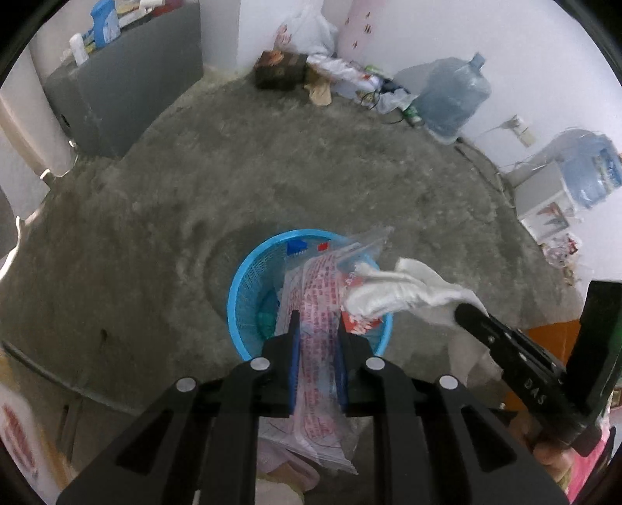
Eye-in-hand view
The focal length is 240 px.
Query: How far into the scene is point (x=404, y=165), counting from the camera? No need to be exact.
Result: 76 cm
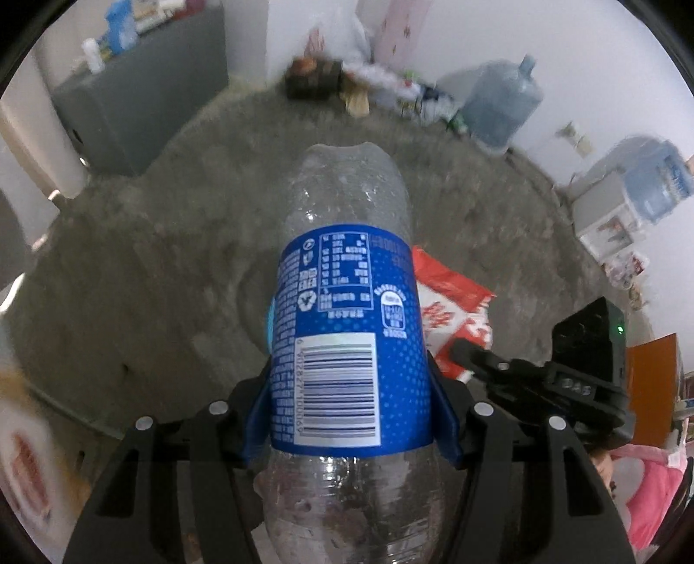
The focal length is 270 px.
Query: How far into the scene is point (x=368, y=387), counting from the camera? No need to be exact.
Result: 8 cm
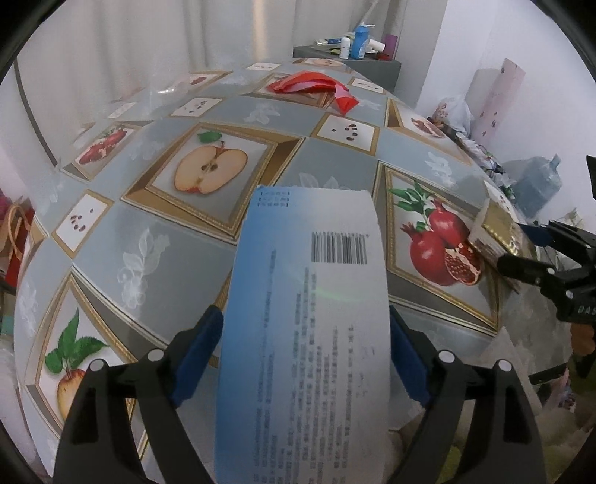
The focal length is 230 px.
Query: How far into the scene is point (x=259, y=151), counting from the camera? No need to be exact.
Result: 19 cm
